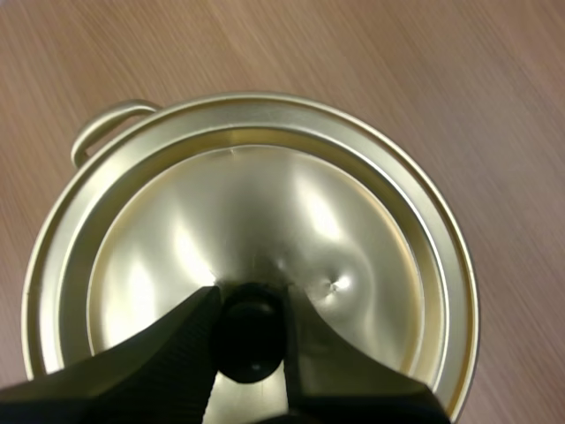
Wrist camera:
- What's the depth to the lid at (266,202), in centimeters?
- 14.7cm.
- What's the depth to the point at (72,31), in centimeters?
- 26.4cm.
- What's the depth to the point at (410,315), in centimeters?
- 14.3cm.
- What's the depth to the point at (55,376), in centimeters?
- 6.3cm.
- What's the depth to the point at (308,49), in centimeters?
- 24.5cm.
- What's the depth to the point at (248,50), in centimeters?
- 24.9cm.
